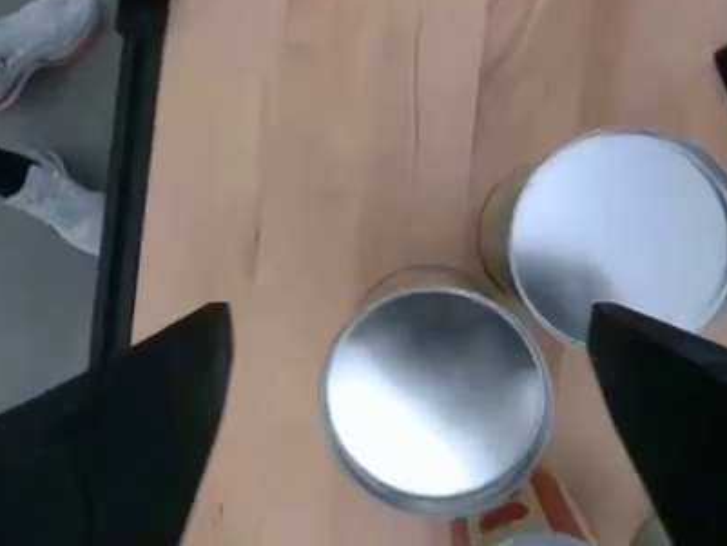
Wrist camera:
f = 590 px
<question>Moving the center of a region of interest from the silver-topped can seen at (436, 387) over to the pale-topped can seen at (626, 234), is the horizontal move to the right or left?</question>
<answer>right</answer>
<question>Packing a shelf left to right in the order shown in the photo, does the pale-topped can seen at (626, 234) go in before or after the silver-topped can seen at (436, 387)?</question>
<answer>after</answer>
